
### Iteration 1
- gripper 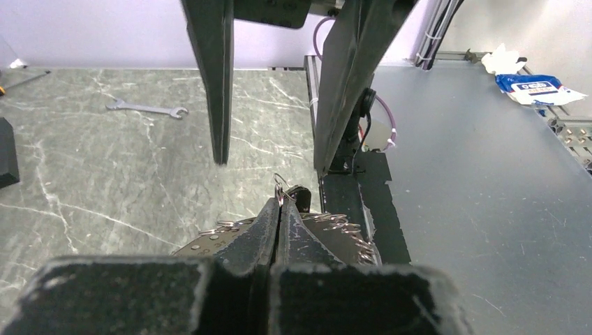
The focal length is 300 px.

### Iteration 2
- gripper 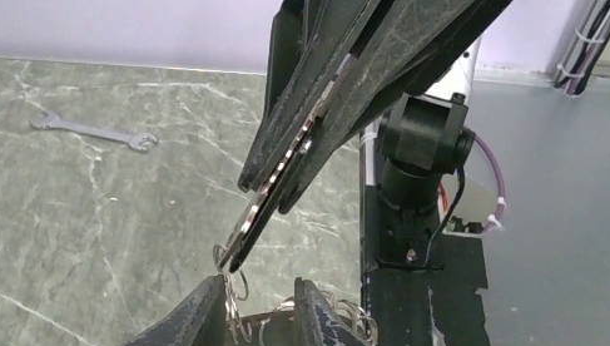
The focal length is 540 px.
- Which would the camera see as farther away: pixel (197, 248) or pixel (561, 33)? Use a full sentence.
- Comparing how far pixel (197, 248) and pixel (561, 33) are from the camera, the farther is pixel (561, 33).
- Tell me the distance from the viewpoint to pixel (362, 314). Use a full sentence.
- Along the camera's viewing axis, pixel (362, 314) is 515mm out.
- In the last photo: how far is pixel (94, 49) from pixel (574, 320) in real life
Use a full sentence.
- The Euclidean distance from pixel (574, 320) to pixel (94, 49) measures 746mm.
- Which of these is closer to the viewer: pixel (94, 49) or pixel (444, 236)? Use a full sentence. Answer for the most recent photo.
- Measured from the camera, the closer of pixel (94, 49) and pixel (444, 236) is pixel (444, 236).
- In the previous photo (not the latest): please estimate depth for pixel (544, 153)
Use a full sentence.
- The z-distance from the camera to pixel (544, 153) is 585mm.
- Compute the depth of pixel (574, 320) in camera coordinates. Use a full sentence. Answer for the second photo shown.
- Measured from the camera, pixel (574, 320) is 523mm away.
